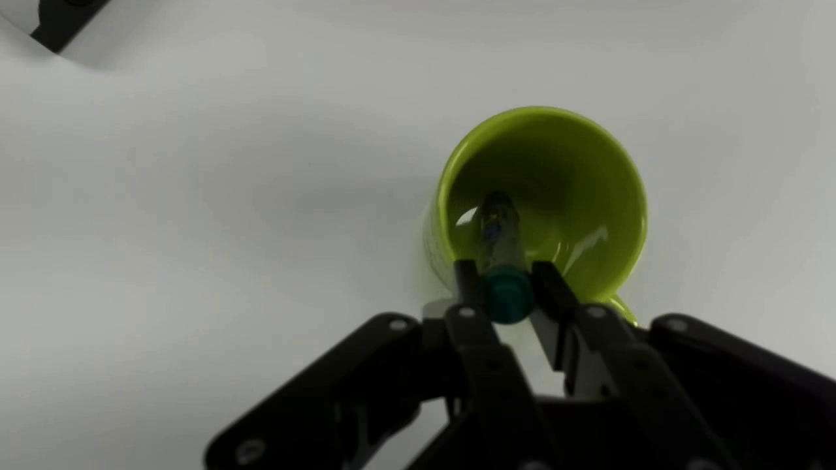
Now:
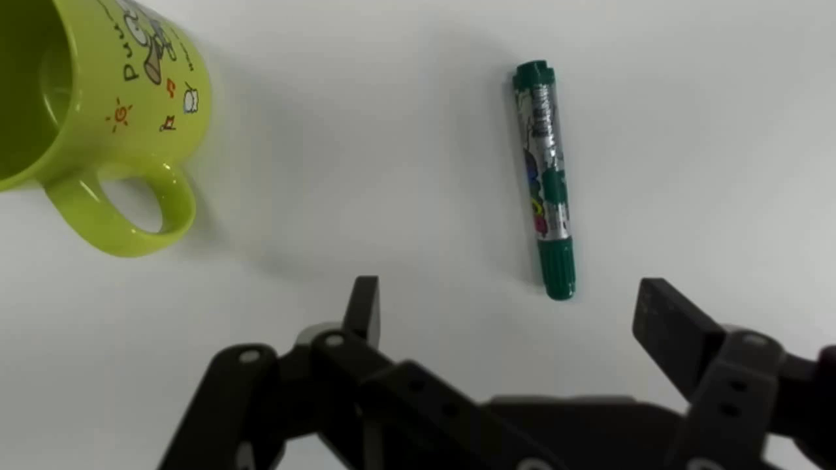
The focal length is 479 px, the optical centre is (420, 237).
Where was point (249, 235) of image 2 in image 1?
hidden
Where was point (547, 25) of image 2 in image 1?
[806, 127]
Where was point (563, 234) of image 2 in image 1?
out of view
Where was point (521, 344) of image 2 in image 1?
out of view
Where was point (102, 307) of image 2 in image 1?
hidden
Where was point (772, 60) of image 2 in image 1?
out of view
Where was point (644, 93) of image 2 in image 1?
out of view
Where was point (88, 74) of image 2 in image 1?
[639, 193]
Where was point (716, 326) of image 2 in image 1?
on the gripper
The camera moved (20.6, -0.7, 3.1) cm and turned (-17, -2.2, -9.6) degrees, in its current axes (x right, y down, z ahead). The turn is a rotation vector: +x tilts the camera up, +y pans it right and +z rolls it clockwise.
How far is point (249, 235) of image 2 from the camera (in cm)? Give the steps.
In image 1: hidden, so can't triangulate
Depth by eye ≈ 25.3 cm
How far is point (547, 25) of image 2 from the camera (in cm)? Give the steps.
In image 1: (806, 127)
Lens distortion: small
With the camera's turn undone = (806, 127) rotated by (17, 2.2, 9.6) degrees = (907, 37)
Shift in x = 907 - 547 = 360 px
Pixels from centre = 907 - 420 = 487 px
Depth = (focal length × move right - pixels from centre × move ahead) / shift = (479 × 20.6 - 487 × 3.1) / 360 = (9867.4 - 1509.7) / 360 = 8357.7 / 360 = 23.2 cm
